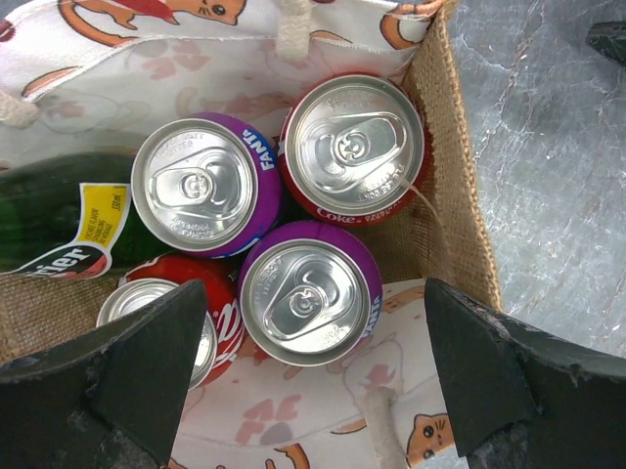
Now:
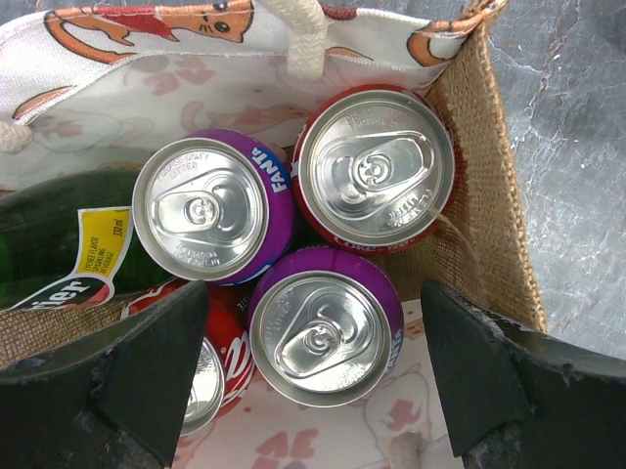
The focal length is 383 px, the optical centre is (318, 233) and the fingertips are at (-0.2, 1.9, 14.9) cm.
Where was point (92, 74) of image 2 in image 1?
[97, 56]
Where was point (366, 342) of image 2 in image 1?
[347, 305]
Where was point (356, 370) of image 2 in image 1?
[338, 332]
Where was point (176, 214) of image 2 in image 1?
[172, 189]
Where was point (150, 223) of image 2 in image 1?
[147, 197]
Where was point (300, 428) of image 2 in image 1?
[285, 395]
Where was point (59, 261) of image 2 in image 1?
[58, 230]
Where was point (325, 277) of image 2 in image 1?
[310, 246]
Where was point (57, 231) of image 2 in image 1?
[55, 203]
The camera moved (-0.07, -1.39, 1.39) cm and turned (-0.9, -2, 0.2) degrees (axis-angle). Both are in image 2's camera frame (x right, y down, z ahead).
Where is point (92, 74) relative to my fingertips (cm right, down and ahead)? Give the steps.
In image 1: (97, 56)
Lens distortion: small
Without the rotation = (97, 56) rotated by (0.9, 2, -0.2) degrees = (112, 53)
Disparity in y = 53 - 74 = -21 px
Pixels from centre = 53 - 233 = -180 px
Depth = (focal length * move down - pixels from centre * move ahead) / disparity = (383 * (-1.39) - (-180) * 1.39) / (-21) = (-532.37 - (-250.2)) / (-21) = -282.17 / (-21) = 13.4 cm
Right of the camera ~ -8.0 cm
Down from the camera ~ -5.7 cm
From the fingertips = (right, down, depth) - fingertips = (-8.0, -5.7, 13.4) - (-0.2, 1.9, 14.9) = (-7.8, -7.6, -1.5) cm
Would closing now pinch that exact spot? no
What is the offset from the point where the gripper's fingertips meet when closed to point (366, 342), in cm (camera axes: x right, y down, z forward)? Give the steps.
In image 1: (347, 305)
Lens distortion: small
Without the rotation = (347, 305) rotated by (0.9, 2, -0.2) degrees = (361, 299)
Disparity in y = 299 - 342 = -43 px
Pixels from centre = 299 - 233 = 66 px
Depth = (focal length * move down - pixels from centre * move ahead) / disparity = (383 * (-1.39) - 66 * 1.39) / (-43) = (-532.37 - 91.74) / (-43) = -624.11 / (-43) = 14.5 cm
Right of the camera = (x - centre x) * depth / focal length = (366 - 318) * 14.5 / 383 = 1.8 cm
Down from the camera = (y - centre y) * depth / focal length = (342 - 233) * 14.5 / 383 = 4.1 cm
From the fingertips = (right, down, depth) - fingertips = (1.8, 4.1, 14.5) - (-0.2, 1.9, 14.9) = (2.0, 2.2, -0.4) cm
Would closing now pinch that exact spot? maybe
